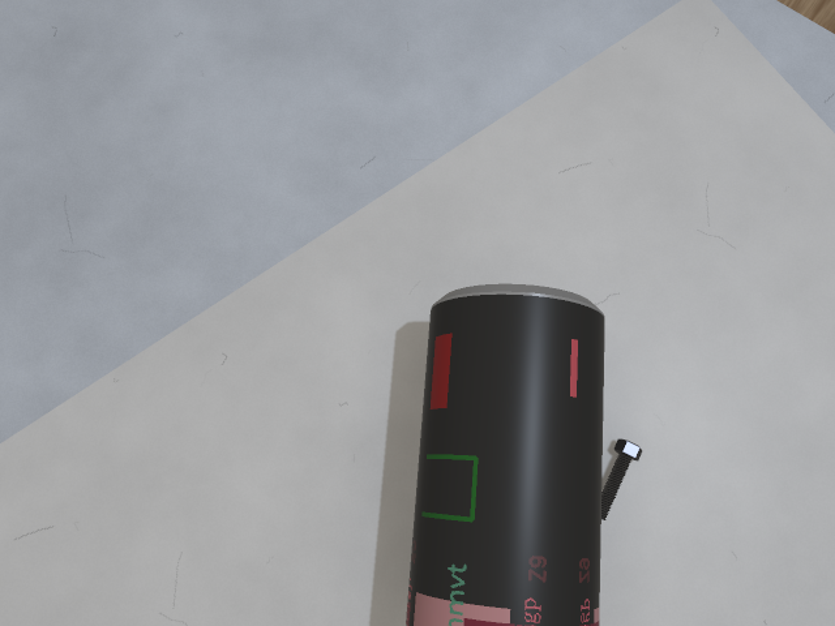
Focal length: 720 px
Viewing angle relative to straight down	14°
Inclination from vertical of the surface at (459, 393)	50°
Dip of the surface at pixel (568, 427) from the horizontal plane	28°
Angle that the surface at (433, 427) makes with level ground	62°
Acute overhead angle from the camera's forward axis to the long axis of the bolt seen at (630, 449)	26°
